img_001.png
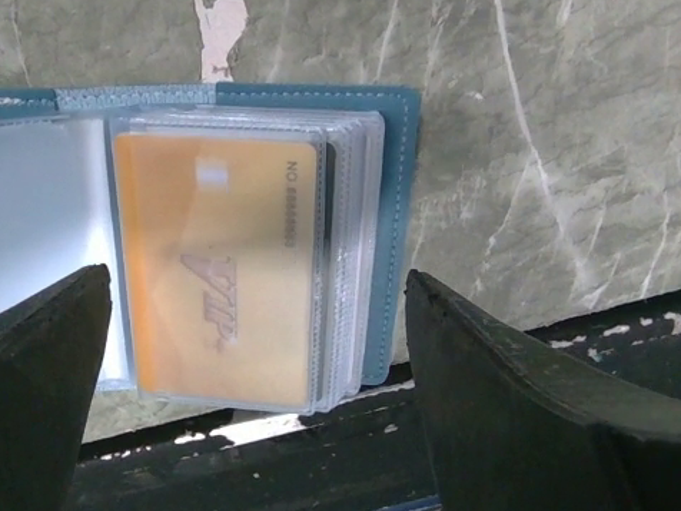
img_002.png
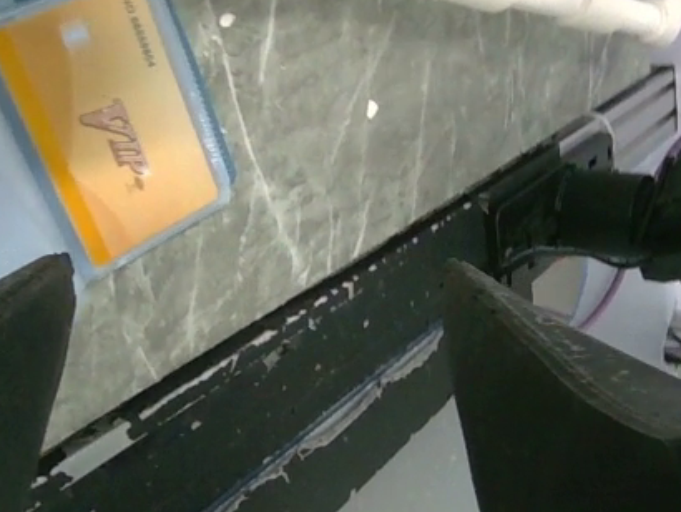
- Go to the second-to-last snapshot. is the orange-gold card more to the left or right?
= left
